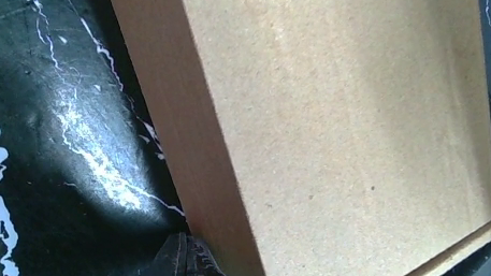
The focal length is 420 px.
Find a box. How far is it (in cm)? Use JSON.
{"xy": [309, 67], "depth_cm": 10.7}
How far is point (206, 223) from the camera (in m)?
0.132
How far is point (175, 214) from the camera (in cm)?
15.1
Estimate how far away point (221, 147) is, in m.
0.103
